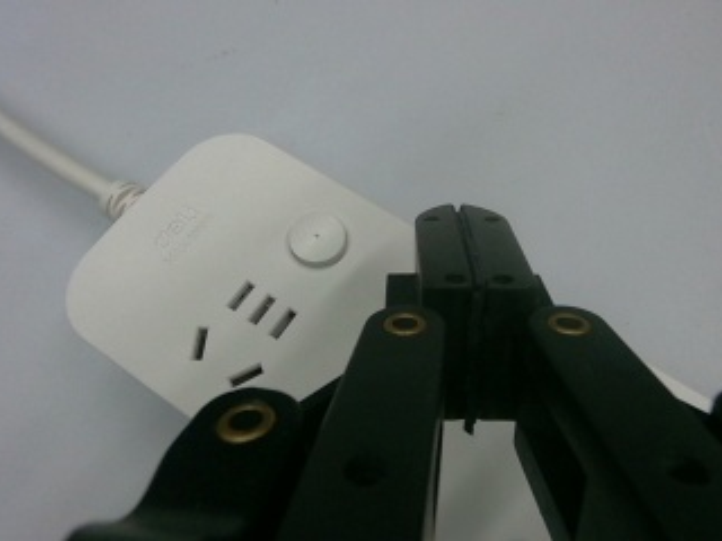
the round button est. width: 15 mm.
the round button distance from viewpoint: 125 mm.
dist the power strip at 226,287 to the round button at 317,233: 26 mm.
